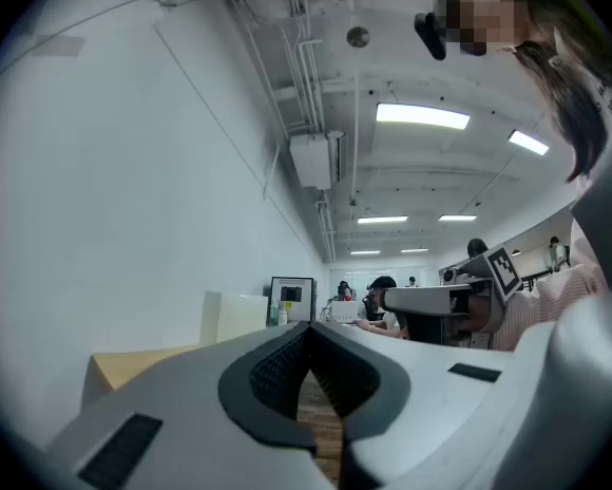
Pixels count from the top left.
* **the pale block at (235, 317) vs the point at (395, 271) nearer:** pale block at (235, 317)
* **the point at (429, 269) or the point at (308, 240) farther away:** point at (429, 269)
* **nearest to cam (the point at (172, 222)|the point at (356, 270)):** point at (172, 222)
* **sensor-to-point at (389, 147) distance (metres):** 2.18
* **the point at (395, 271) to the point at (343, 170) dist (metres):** 4.41
